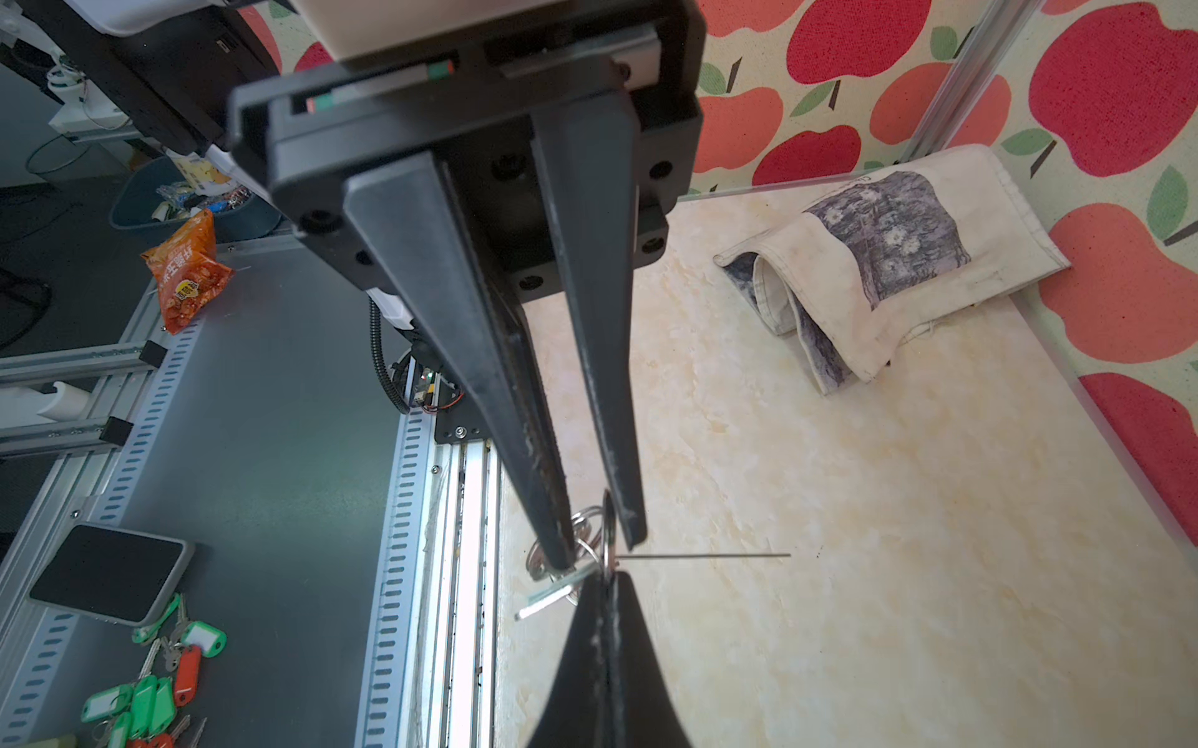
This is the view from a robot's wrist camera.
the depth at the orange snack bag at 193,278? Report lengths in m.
It's about 0.625 metres away.

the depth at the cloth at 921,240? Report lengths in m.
It's about 0.534 metres away.

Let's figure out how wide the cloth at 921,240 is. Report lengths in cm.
The cloth at 921,240: about 20.3 centimetres.

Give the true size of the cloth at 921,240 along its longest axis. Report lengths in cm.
I'd say 35.1 centimetres.

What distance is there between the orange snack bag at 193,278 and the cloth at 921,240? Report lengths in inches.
I get 40.3 inches.

